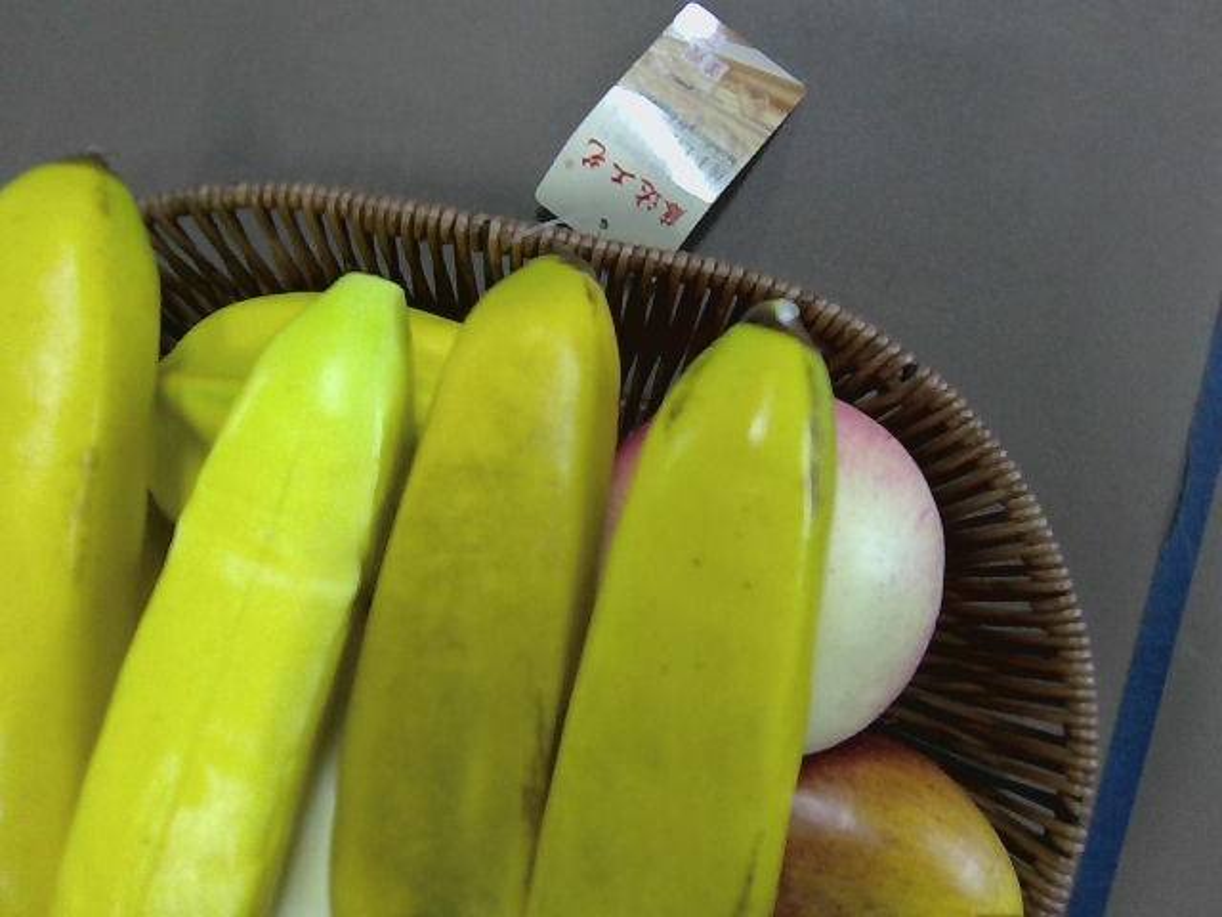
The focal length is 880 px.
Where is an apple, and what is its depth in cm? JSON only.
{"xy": [888, 545], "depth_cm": 17.1}
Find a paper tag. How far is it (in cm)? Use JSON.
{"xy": [694, 109], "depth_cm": 24.5}
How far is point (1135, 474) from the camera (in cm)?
24.2
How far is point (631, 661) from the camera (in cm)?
13.7
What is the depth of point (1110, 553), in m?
0.243
